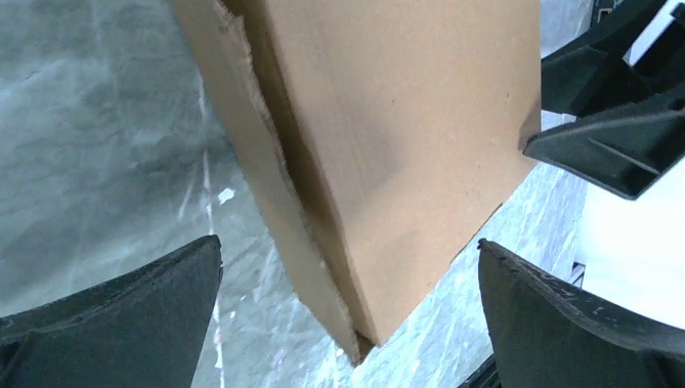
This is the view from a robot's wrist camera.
Query: Range to pixel x=487, y=340? Roughly is fine. Answer in a sentence.
Result: It's roughly 47cm from the lens.
Query: Need depth of pixel x=532, y=50 from the camera. Roughly is fine. Tell me briefly.
Result: Roughly 24cm from the viewpoint.
Query: How far away from the viewer does pixel x=570, y=72 sit? Roughly is fine. Answer in a sentence.
Result: Its depth is about 30cm.
Query: Let me know how far beyond pixel x=503, y=227 pixel x=671, y=204 sits along the viewing direction. Roughly is fine. Tell me briefly.
Result: Roughly 17cm farther from the camera.
Query: pixel x=683, y=205 further than 100cm from cam
Answer yes or no.
Result: No.
Query: Let me check the distance from pixel x=671, y=204 to pixel x=487, y=340. Roughly is fine. Tell me briefly.
Result: Approximately 37cm.
